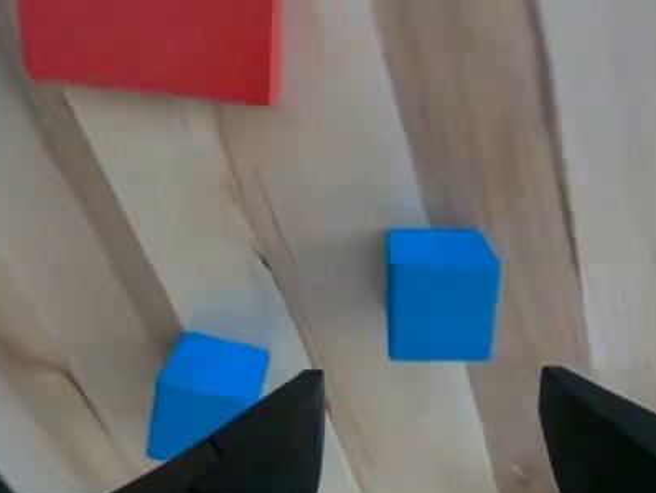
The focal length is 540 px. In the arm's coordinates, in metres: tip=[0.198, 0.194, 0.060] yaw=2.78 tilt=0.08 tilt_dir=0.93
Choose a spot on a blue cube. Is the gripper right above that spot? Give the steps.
Blue cube: pixel (445, 266)
Going straight down, the gripper lands at: (430, 303)
Gap right in the picture ≈ 0.004 m
Gap up in the picture ≈ 0.010 m
Picture right, in the arm's axes = (cos(yaw), sin(yaw)) = (cos(2.78), sin(2.78)) = (-0.935, 0.354)
Picture up, in the arm's axes = (-sin(yaw), cos(yaw)) = (-0.354, -0.935)
Move = gap right · picture right + gap up · picture up = 0.004 · (-0.935, 0.354) + 0.010 · (-0.354, -0.935) = (-0.007, -0.008) m
Target = tip + move = (0.198, 0.194) + (-0.007, -0.008) = (0.191, 0.186) m
Distance to move = √((-0.007)² + (-0.008)²) = 0.011 m
Lined up (within 0.02 m)? 0.011 < 0.02, so yes
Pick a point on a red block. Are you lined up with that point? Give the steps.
Red block: pixel (196, 48)
Going straight down, the gripper lands at: (430, 303)
Gap right in the picture ≈ -0.060 m
Gap up in the picture ≈ 0.064 m
Picture right, in the arm's axes = (cos(yaw), sin(yaw)) = (cos(2.78), sin(2.78)) = (-0.935, 0.354)
Picture up, in the arm's axes = (-sin(yaw), cos(yaw)) = (-0.354, -0.935)
Move = gap right · picture right + gap up · picture up = -0.060 · (-0.935, 0.354) + 0.064 · (-0.354, -0.935) = (0.033, -0.081) m
Target = tip + move = (0.198, 0.194) + (0.033, -0.081) = (0.231, 0.113) m
Distance to move = √(0.033² + (-0.081)²) = 0.087 m
Lined up (within 0.02 m)? 0.087 ≥ 0.02, so no
